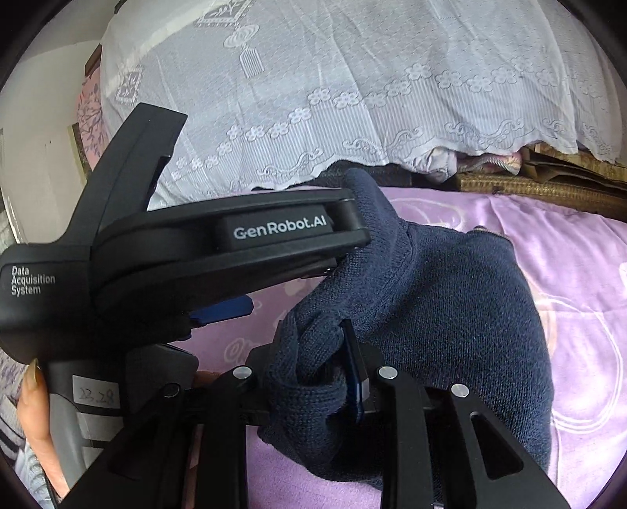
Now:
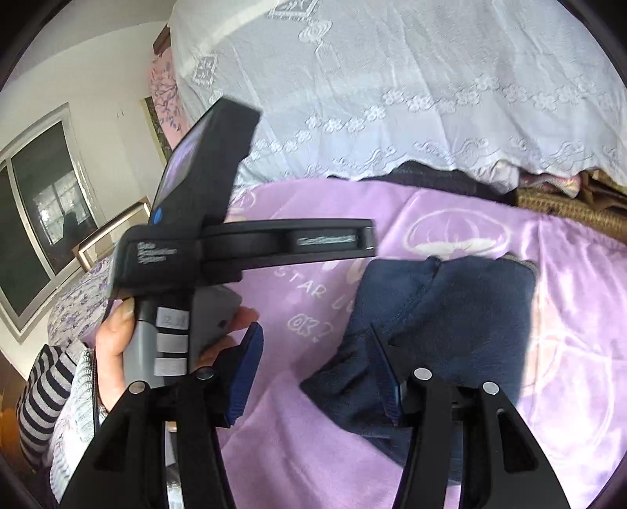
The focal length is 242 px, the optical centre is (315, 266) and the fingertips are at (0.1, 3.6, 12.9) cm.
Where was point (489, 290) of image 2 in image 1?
[473, 261]
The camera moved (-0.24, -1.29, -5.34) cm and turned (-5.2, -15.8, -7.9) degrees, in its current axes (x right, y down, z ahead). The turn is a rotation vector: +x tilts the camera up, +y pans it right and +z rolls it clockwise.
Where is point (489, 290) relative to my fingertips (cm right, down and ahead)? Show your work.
Match in image 1: (473, 261)
Lens distortion: too large to triangulate
Estimated depth ≈ 17.2 cm
Right of the camera ≈ 15.3 cm
Down from the camera ≈ 2.1 cm
From the fingertips = (right, down, depth) - fingertips = (15.3, 2.1, 17.2) - (0.1, 3.6, 12.9) = (15.2, -1.5, 4.3) cm
Between the fingers? no
